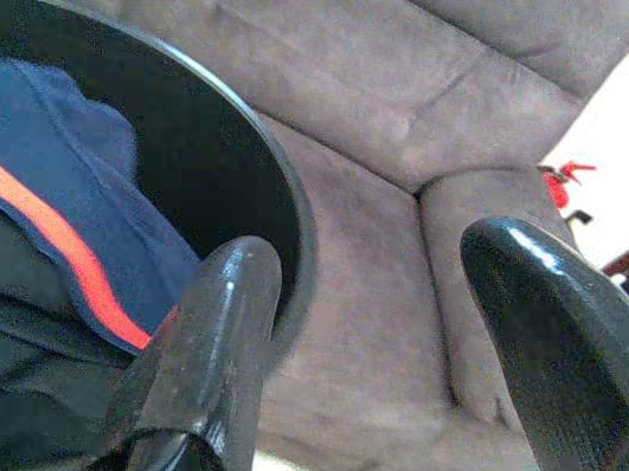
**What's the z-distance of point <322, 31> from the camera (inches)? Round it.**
~34 inches

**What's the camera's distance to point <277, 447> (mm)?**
~796 millimetres

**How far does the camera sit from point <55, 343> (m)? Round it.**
~0.19 metres

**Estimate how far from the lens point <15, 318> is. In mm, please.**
~180 millimetres

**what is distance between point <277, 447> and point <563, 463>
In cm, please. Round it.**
~80 centimetres

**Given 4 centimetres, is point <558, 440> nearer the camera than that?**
no

